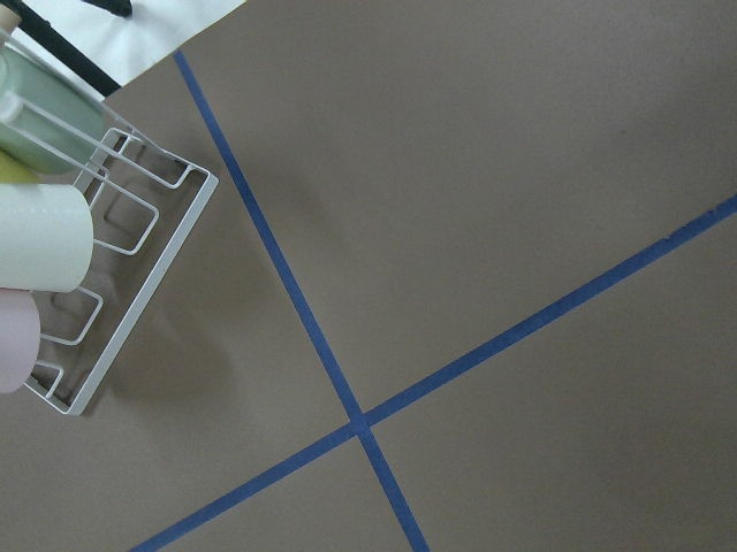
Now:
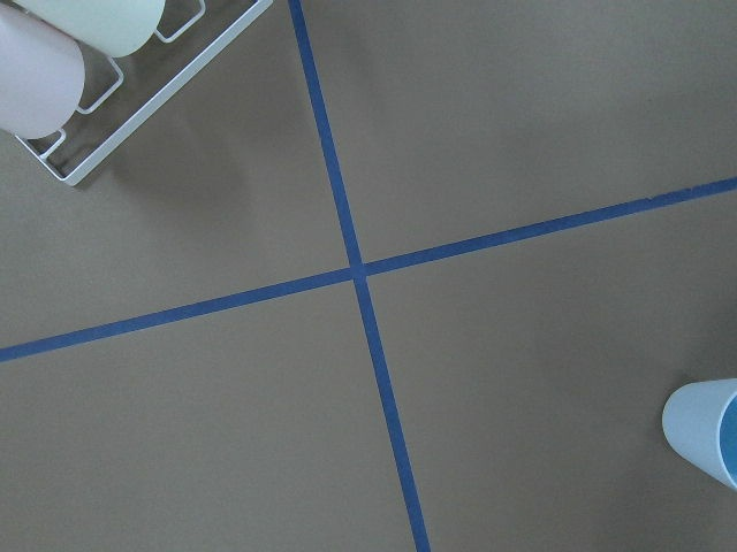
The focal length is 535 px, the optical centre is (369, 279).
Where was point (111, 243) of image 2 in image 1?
[119, 463]
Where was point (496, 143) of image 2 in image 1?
[468, 237]
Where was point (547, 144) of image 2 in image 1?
[523, 219]
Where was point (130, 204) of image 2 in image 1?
[130, 417]
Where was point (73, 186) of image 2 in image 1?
[79, 415]
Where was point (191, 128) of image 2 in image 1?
[171, 324]
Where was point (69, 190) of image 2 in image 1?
[77, 419]
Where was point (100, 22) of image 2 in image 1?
[37, 268]
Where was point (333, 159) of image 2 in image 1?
[306, 311]
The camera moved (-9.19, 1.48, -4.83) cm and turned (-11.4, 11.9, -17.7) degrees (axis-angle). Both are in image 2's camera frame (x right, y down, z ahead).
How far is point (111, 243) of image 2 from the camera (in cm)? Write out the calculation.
Same point in image 1: (119, 463)
Lens distortion: small
With the camera's turn undone = (119, 463) rotated by (11.4, -11.9, 17.7) degrees = (-54, 259)
Shift in x = -54 − 111 = -165 px
Pixels from centre = -54 − 369 = -423 px
Depth = (focal length × move right − pixels from centre × move ahead) ÷ shift = (535 × (-9.19) − (-423) × (-4.83)) ÷ (-165) = (-4916.65 − 2043.09) ÷ (-165) = -6959.74 ÷ (-165) = 42.2 cm
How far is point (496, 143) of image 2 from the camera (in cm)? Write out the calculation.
Same point in image 1: (468, 237)
Lens distortion: small
With the camera's turn undone = (468, 237) rotated by (11.4, -11.9, 17.7) degrees = (383, 146)
Shift in x = 383 − 496 = -113 px
Pixels from centre = 383 − 369 = 14 px
Depth = (focal length × move right − pixels from centre × move ahead) ÷ shift = (535 × (-9.19) − 14 × (-4.83)) ÷ (-113) = (-4916.65 − (-67.62)) ÷ (-113) = -4849.03 ÷ (-113) = 42.9 cm
